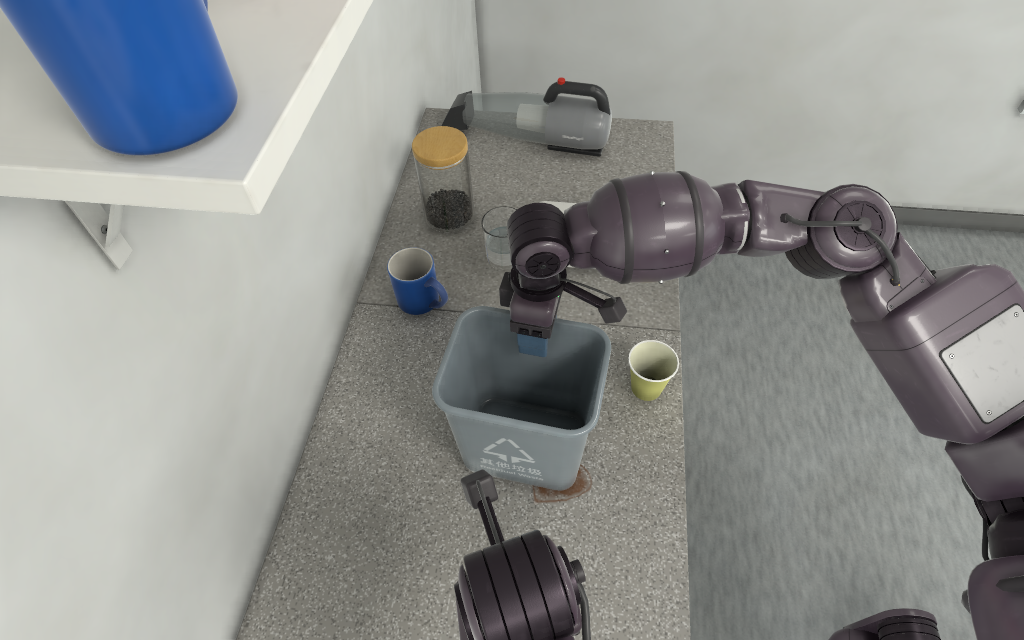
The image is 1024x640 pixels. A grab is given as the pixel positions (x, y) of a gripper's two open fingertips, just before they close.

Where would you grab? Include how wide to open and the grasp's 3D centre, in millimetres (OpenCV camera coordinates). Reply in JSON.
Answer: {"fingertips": [[390, 293], [439, 278]], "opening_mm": 87, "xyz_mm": [-166, -58, 1101]}

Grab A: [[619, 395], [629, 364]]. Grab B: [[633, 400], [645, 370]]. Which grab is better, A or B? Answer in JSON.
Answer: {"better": "B", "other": "blocked"}

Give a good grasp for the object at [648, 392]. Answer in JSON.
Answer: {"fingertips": [[625, 381], [669, 387]]}

